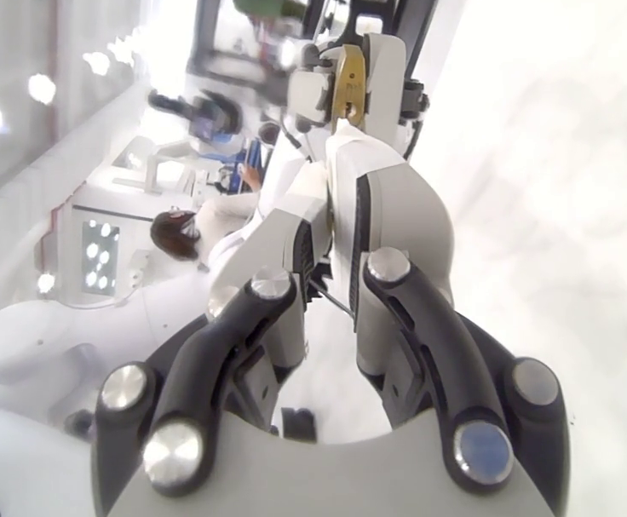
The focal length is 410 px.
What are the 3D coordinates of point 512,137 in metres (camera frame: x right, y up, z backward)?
(0.213, 0.127, -0.411)

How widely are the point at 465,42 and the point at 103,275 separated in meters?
5.859

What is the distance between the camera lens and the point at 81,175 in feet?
17.119

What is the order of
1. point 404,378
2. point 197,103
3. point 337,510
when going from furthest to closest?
1. point 197,103
2. point 404,378
3. point 337,510

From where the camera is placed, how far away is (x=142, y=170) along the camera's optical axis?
213.12 inches

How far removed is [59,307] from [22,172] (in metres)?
5.190

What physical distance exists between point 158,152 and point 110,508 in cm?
573.2

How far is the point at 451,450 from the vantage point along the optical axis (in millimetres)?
63

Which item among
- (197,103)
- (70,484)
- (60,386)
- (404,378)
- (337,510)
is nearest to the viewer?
(337,510)

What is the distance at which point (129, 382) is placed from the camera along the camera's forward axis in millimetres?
80

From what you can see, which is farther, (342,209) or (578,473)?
(578,473)

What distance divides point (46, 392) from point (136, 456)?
0.504 metres

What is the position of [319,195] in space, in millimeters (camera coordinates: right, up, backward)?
(1, 17, -114)

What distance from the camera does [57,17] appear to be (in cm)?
426.6

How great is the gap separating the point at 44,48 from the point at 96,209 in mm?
2013

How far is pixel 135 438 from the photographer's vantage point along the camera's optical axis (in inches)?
2.84

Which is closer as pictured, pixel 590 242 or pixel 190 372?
pixel 190 372

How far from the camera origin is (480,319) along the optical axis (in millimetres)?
444

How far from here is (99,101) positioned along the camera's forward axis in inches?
209.31

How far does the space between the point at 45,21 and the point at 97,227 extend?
8.242 ft

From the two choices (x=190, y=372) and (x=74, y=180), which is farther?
(x=74, y=180)

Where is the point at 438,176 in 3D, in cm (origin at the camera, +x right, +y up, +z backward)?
(17.8, 11.5, -57.1)

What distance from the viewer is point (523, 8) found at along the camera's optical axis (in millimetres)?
403
